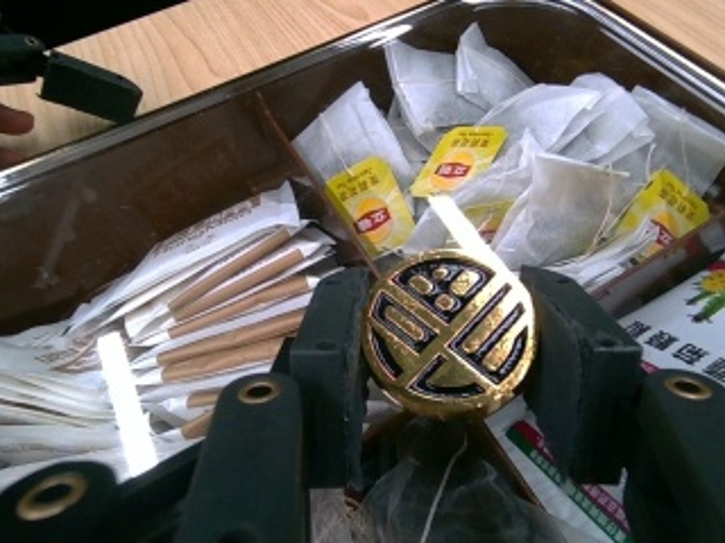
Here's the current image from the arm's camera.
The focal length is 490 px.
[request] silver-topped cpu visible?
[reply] Nope
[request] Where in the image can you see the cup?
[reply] The camera can't see the cup from here.
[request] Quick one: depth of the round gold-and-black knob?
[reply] 8.6 centimetres
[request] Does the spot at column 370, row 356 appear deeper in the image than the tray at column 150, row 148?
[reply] Nope
